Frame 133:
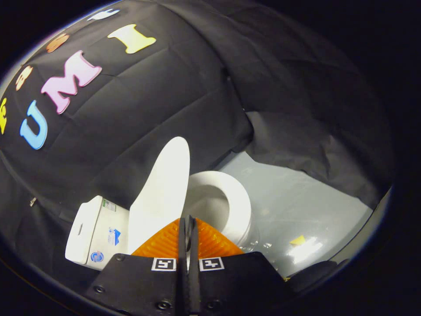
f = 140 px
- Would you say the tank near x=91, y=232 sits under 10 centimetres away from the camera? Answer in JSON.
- {"value": false}
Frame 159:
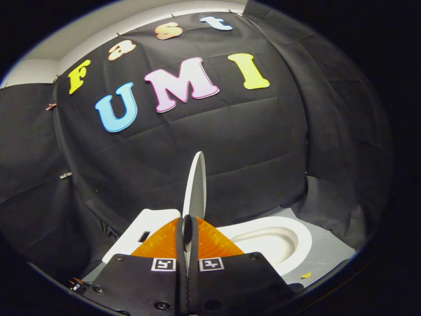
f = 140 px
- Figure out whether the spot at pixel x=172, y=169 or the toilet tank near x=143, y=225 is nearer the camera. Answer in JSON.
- {"value": "toilet tank near x=143, y=225"}
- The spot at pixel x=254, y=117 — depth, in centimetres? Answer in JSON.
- {"value_cm": 74.8}
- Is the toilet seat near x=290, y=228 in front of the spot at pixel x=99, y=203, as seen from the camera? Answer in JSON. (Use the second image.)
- {"value": true}
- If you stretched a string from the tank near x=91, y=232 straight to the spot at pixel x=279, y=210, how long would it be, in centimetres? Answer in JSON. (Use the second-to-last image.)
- {"value_cm": 74.2}
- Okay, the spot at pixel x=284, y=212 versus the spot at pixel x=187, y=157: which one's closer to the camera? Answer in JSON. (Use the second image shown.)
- {"value": "spot at pixel x=187, y=157"}
